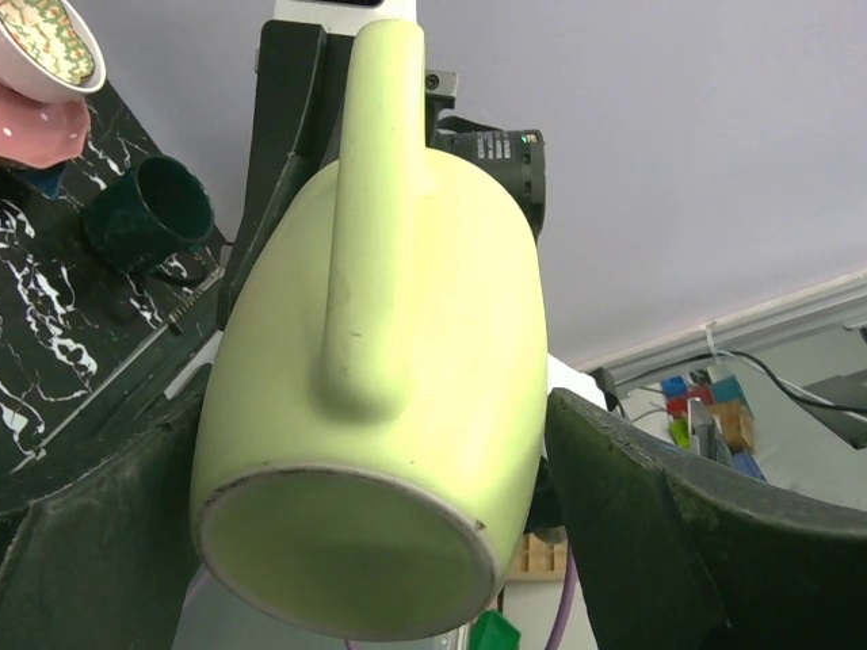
With pixel columns counted from the left edge, is the dark green mug located at (149, 217)'s column minus the centre column positive or negative?
Answer: Negative.
Numbering them 1 and 2 from the right in this photo, which gets number 1, the pale yellow-green mug located at (367, 447) or the dark green mug located at (149, 217)?
Answer: The pale yellow-green mug.
